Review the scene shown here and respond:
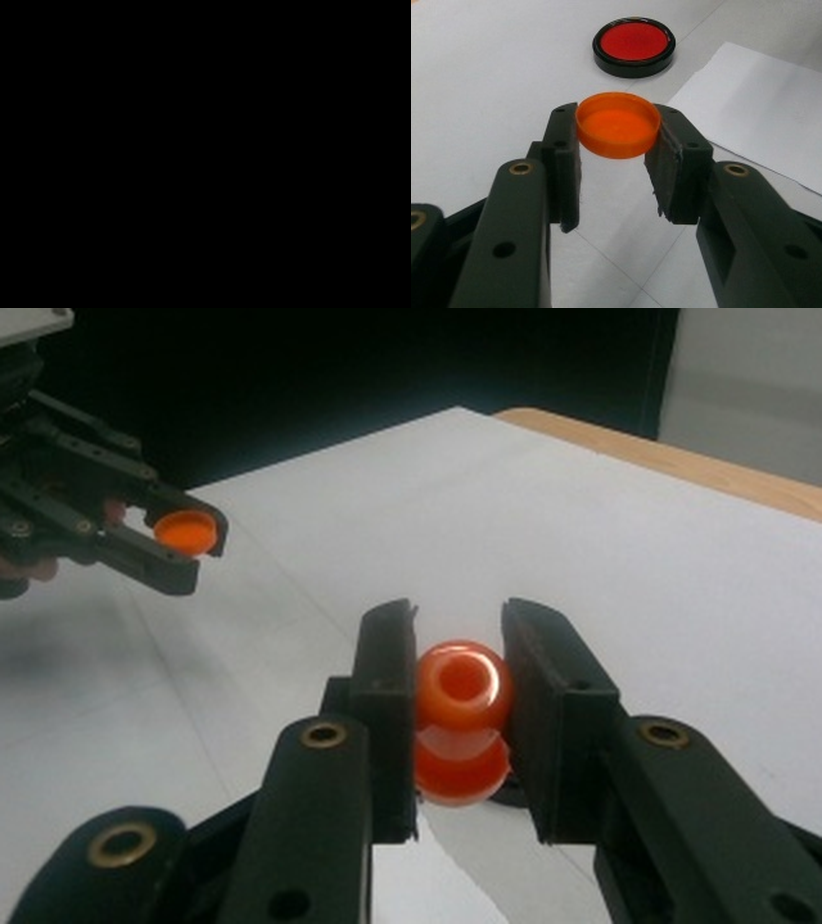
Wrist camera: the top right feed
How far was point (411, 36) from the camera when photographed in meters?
0.268

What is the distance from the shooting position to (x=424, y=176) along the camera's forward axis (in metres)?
0.171

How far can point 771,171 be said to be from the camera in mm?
174

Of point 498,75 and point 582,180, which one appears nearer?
point 582,180

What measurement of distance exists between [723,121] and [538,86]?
0.142 meters

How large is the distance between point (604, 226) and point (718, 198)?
9.3cm

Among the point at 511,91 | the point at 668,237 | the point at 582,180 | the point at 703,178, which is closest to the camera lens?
the point at 703,178

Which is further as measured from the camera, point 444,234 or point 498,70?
point 498,70

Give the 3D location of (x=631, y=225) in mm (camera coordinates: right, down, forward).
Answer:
(8, 39, 154)

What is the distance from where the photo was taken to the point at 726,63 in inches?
9.14

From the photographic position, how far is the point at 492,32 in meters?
0.267

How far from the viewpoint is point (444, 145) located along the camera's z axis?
0.186 m

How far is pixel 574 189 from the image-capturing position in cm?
8.1

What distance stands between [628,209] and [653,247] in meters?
0.024

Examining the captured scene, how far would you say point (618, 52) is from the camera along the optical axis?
22.4cm

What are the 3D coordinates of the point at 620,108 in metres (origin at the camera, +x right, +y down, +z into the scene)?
(0.001, -0.017, 0.104)

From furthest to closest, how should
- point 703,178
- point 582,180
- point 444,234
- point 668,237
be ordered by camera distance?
1. point 582,180
2. point 668,237
3. point 703,178
4. point 444,234

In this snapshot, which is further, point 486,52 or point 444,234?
point 486,52

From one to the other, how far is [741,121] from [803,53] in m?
0.099

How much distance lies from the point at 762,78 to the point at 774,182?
9.2cm

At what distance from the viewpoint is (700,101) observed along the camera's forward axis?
207 mm

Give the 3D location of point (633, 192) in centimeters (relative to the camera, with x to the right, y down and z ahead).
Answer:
(1.0, 2.3, 16.6)

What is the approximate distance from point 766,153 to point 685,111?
0.058 meters
